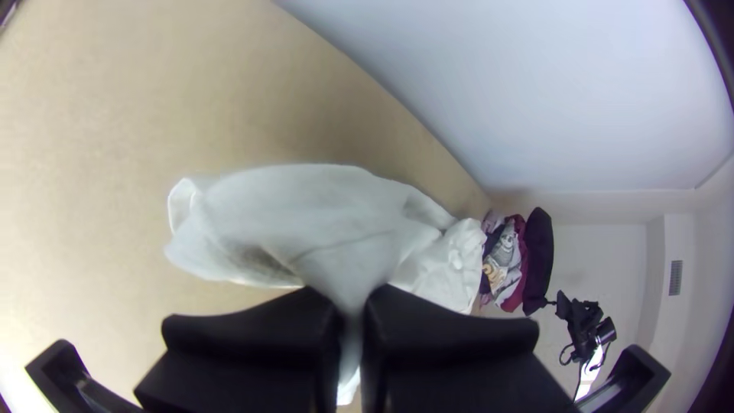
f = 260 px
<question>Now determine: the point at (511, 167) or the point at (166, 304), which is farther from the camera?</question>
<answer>the point at (511, 167)</answer>
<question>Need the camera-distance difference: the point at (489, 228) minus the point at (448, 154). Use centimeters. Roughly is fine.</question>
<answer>21cm</answer>
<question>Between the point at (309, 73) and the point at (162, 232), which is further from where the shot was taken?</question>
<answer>the point at (309, 73)</answer>
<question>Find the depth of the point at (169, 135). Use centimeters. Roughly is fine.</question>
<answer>15cm</answer>
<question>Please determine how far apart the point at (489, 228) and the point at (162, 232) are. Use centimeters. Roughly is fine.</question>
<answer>81cm</answer>
